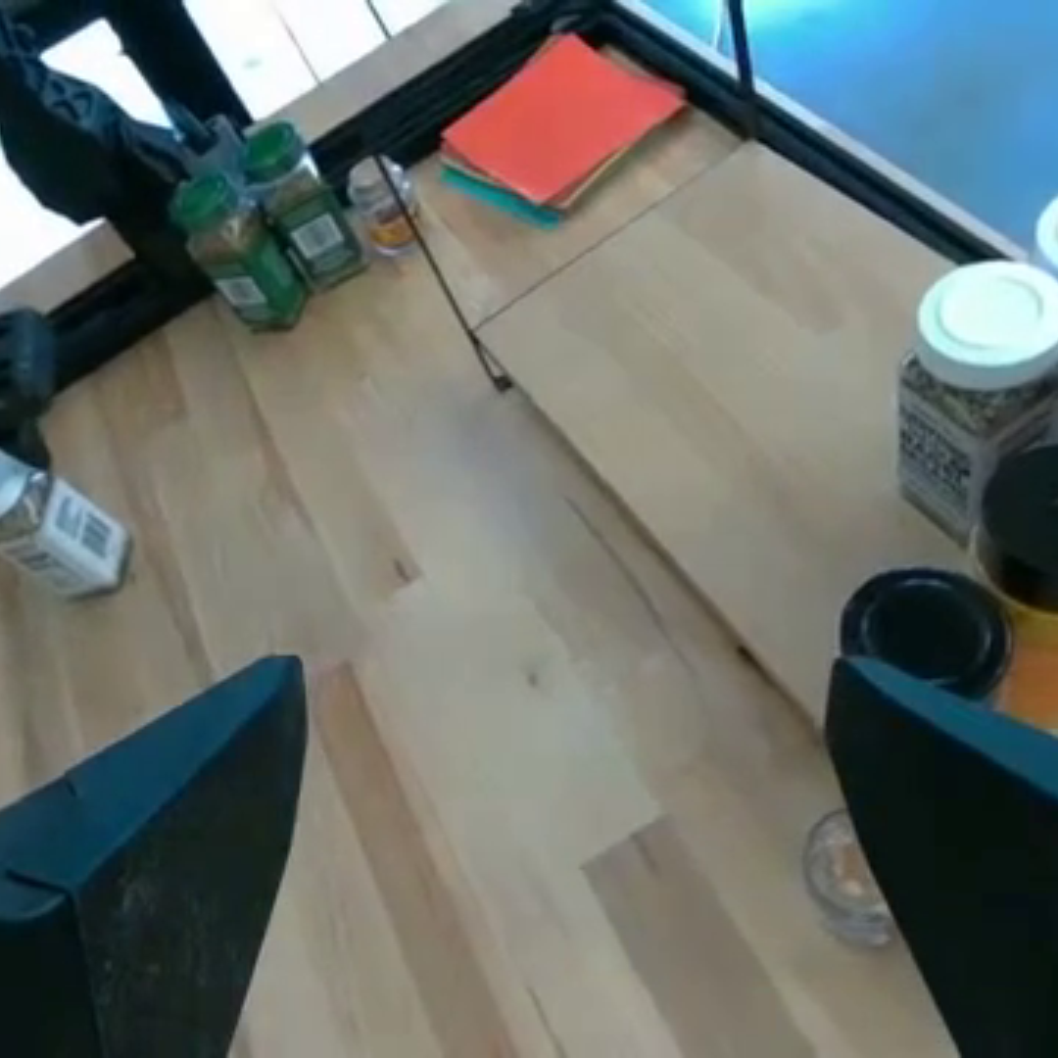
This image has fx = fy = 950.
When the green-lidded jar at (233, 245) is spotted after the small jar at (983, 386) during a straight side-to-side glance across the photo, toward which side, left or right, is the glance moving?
left
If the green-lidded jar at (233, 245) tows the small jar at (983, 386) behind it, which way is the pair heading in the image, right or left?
left
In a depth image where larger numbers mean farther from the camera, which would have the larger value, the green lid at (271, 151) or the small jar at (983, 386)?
the green lid
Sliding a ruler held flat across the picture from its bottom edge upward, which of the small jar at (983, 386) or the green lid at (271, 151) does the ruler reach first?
the small jar
